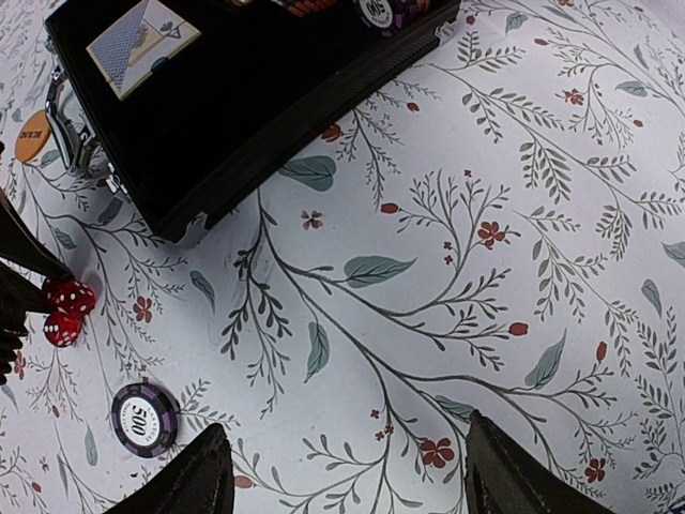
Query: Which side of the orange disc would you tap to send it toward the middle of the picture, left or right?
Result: left
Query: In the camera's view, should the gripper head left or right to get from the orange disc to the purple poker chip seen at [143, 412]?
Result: right
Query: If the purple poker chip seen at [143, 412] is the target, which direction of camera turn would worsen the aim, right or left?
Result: right
